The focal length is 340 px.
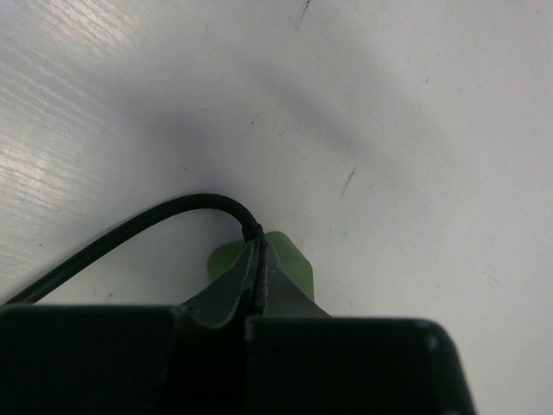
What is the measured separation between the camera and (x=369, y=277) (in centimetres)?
21.8

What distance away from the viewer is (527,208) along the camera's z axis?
0.26 meters

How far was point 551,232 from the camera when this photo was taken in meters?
0.28

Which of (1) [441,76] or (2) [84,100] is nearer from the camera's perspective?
(2) [84,100]

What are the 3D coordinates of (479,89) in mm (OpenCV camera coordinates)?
(122, -72, 199)

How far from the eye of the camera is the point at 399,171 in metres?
0.20

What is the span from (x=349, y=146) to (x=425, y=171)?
5.9cm

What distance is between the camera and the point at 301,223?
0.18 metres

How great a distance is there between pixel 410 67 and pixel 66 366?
0.19 meters

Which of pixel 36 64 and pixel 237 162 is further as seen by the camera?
pixel 237 162

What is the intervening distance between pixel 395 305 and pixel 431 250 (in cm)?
4.6

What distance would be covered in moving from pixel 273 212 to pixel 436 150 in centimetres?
10.9

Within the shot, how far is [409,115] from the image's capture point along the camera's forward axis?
0.19 meters

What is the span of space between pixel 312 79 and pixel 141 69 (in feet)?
0.25

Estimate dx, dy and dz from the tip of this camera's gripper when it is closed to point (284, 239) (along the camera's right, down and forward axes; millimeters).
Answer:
(11, -2, 30)

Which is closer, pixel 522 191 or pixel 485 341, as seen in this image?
pixel 522 191

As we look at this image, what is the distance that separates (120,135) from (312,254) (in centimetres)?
11.6

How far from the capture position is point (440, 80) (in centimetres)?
18.7

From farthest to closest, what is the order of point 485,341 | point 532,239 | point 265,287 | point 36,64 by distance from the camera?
point 485,341 → point 532,239 → point 36,64 → point 265,287

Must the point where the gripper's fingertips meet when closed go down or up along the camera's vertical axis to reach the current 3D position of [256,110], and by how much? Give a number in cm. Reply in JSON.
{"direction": "up", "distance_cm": 6.3}

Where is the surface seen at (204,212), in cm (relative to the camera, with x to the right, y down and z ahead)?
(-3.4, 0.1, 16.1)

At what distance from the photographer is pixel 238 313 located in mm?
74

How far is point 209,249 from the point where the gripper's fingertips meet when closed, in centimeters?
3.3

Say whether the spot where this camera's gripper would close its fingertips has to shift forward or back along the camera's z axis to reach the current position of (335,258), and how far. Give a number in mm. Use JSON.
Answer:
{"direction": "forward", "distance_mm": 53}

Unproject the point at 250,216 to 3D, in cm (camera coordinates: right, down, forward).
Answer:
(-1.2, 0.3, 16.7)

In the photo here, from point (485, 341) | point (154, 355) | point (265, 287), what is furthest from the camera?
point (485, 341)

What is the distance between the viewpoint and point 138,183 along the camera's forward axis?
0.475 feet
